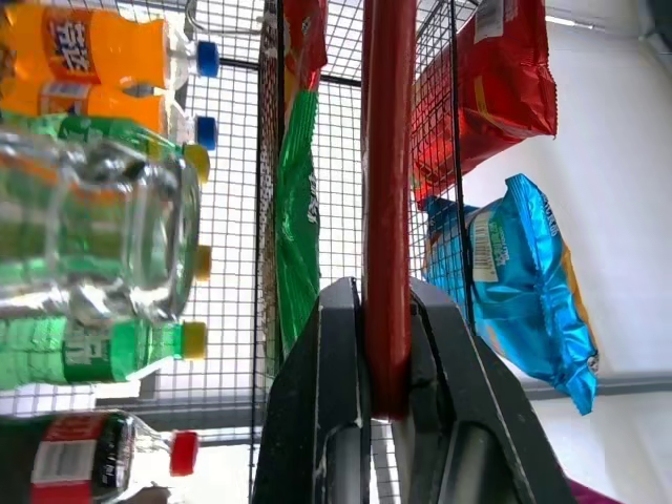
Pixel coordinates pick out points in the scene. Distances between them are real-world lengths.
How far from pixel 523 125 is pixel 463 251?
3.81 inches

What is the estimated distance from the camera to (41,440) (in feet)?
0.835

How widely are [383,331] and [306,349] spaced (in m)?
0.015

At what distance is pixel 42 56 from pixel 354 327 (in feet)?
1.212

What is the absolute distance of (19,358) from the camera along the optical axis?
0.264 m

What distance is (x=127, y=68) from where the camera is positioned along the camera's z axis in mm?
333

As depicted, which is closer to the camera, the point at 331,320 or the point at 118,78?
the point at 331,320

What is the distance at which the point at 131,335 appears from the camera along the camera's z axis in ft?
0.935

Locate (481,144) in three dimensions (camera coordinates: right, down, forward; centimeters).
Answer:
(12.4, -8.6, 33.8)

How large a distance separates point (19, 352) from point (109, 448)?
86 mm

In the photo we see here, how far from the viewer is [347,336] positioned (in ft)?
0.237

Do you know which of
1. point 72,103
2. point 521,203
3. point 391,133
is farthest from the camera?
point 72,103

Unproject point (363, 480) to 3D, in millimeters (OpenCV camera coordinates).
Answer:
(5, 34, 60)

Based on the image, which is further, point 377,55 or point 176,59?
point 176,59

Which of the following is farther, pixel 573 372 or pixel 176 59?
pixel 176 59

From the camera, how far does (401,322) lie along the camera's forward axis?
0.066 metres

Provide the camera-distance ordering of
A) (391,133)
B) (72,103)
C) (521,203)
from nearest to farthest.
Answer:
(391,133)
(521,203)
(72,103)

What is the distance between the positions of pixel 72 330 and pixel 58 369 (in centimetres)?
2.6

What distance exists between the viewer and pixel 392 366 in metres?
0.067

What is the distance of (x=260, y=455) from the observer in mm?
58

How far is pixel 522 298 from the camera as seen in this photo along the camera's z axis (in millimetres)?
255

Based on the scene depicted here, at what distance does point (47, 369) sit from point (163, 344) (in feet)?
0.235

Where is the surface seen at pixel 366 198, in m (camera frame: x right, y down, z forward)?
(0.006, -0.008, 0.065)
